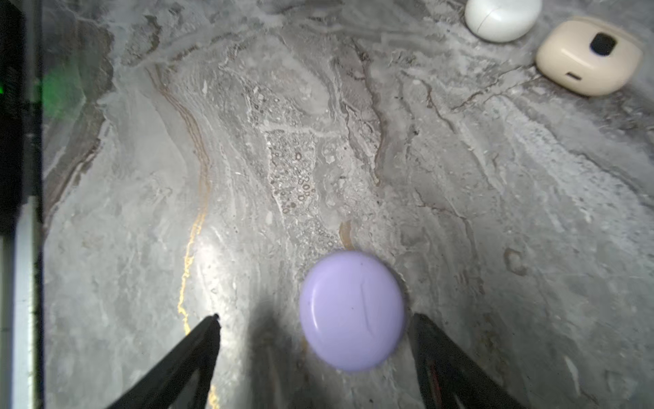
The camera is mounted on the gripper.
Q1. If you faced the camera, which of your ears, right or left, would be nearer to the beige case near 569,69?
A1. left

Q2. If the photo were mistakenly rotated 180 degrees and then flipped top-to-bottom, which side of centre would the beige case near 569,69 be on, right or left?
A2. left

